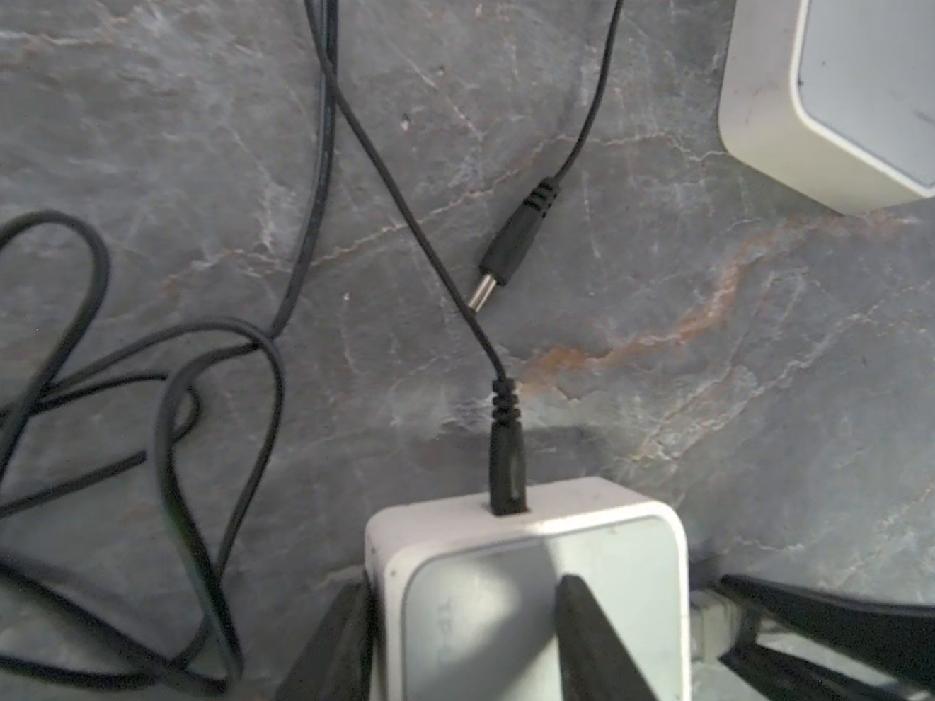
The loose barrel plug at (507, 253) right or left of gripper?
Answer:
Right.
Toward the loose barrel plug at (507, 253) in the image: is the black power lead at (505, 450) moved up or down?
Answer:
Up.
Would 10 mm of travel straight ahead put the fingertips further forward than the black power lead at (505, 450)? Yes or no?
Answer:
No.
To line up with the black power lead at (505, 450), does the gripper go right or left?
Answer:
Right.
